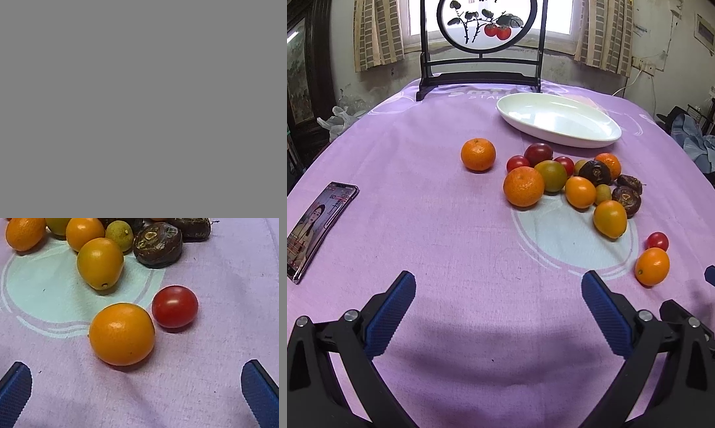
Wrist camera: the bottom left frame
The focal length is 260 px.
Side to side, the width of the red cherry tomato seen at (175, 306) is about 1.2 inches.
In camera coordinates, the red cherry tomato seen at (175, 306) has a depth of 6.5 inches.
